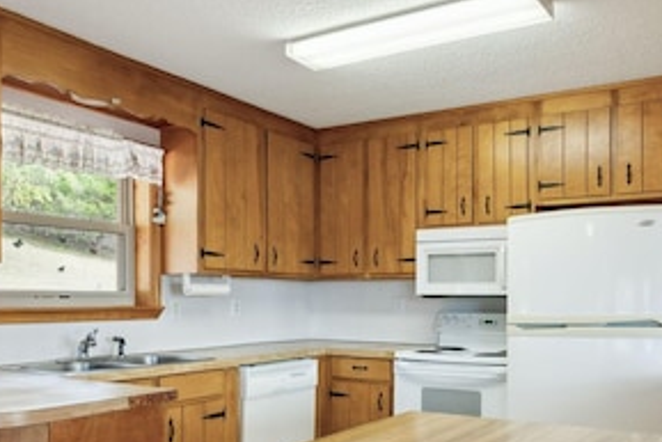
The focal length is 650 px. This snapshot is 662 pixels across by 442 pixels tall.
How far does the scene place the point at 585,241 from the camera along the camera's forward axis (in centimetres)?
299

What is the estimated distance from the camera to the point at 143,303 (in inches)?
147

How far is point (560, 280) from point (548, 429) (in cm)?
180

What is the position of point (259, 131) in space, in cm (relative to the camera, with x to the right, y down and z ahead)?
(-39, -51, 415)

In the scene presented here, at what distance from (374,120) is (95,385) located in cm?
263

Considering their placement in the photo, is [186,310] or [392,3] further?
[186,310]

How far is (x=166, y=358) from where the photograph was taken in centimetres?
348

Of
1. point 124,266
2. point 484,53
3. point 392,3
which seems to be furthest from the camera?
point 124,266

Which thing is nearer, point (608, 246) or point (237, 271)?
point (608, 246)

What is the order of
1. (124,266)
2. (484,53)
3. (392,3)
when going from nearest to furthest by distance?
1. (392,3)
2. (484,53)
3. (124,266)

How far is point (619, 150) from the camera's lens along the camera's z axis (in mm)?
3316

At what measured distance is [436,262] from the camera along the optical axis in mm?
3855

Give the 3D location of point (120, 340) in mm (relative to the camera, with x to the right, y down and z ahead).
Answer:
(-1027, 621, 3439)

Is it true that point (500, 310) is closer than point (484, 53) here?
No

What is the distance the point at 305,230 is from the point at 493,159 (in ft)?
4.44

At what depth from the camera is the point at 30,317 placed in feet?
10.5

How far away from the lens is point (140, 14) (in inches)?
113

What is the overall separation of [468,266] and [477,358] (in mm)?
578

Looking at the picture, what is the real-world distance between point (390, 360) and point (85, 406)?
219cm

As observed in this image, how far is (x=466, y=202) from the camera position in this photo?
151 inches

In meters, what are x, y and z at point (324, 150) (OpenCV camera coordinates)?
(-0.01, -0.46, 4.55)

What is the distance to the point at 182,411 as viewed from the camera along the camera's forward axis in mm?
3143

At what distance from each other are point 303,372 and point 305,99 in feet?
5.17
